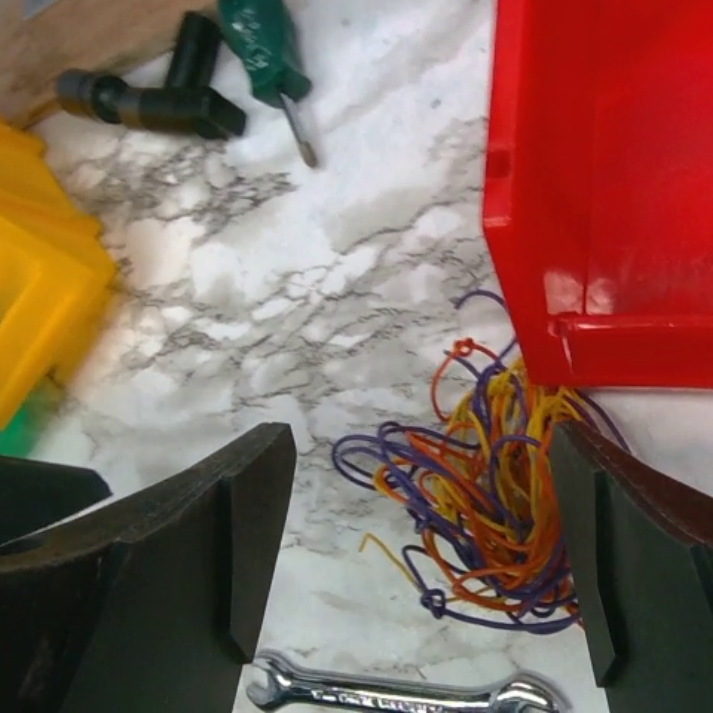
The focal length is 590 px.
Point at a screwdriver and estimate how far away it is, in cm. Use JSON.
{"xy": [257, 28], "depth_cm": 26.5}
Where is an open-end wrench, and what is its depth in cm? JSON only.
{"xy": [290, 684], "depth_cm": 26.1}
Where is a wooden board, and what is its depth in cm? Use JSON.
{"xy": [17, 55], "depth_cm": 37.9}
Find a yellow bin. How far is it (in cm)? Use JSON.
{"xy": [40, 274], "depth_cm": 29.5}
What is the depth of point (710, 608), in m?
0.061
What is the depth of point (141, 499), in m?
0.094
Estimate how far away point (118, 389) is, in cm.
33.1
